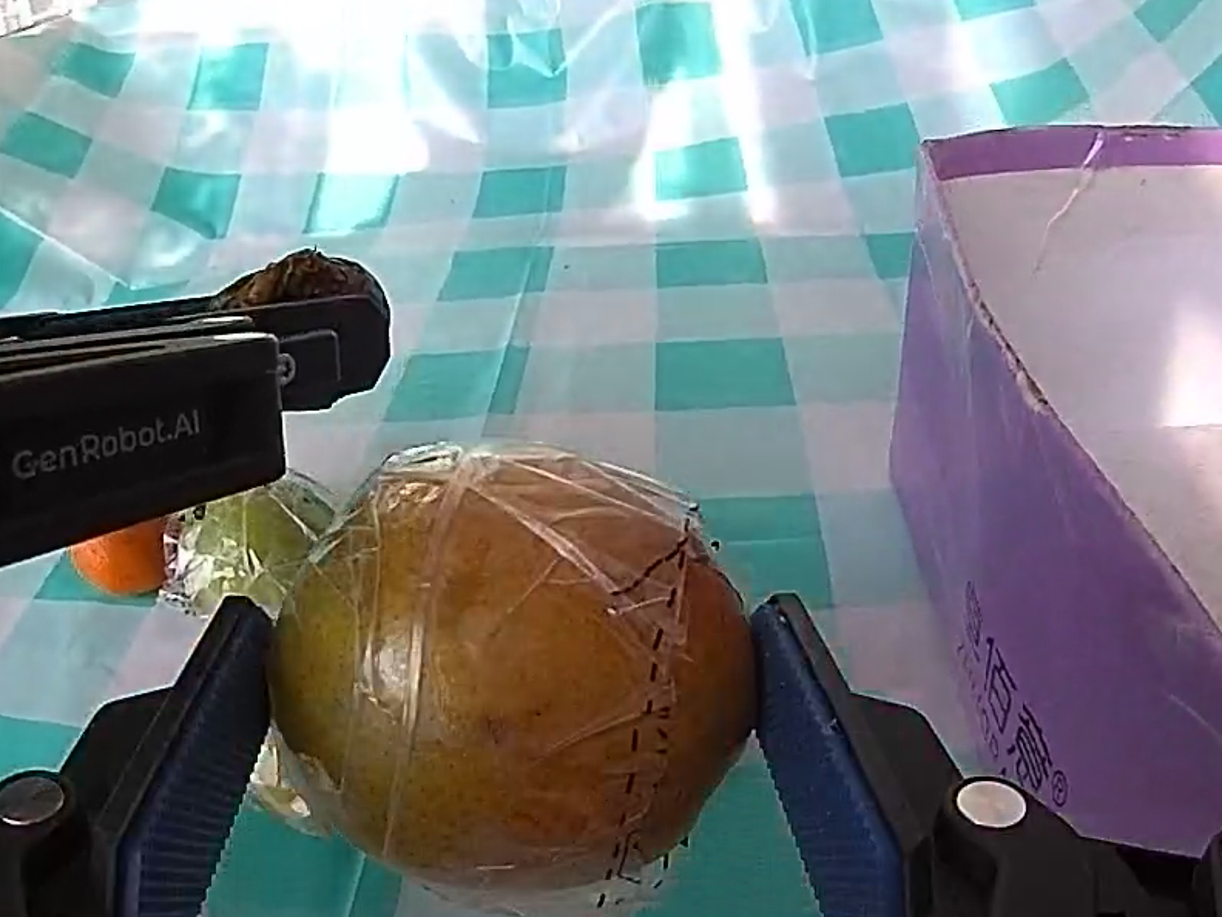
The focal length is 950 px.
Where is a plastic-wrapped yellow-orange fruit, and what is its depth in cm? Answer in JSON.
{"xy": [508, 653], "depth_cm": 9.8}
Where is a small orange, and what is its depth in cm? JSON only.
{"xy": [122, 564], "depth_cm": 30.5}
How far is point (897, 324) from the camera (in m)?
0.412
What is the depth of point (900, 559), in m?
0.285
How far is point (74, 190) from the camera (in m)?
0.572
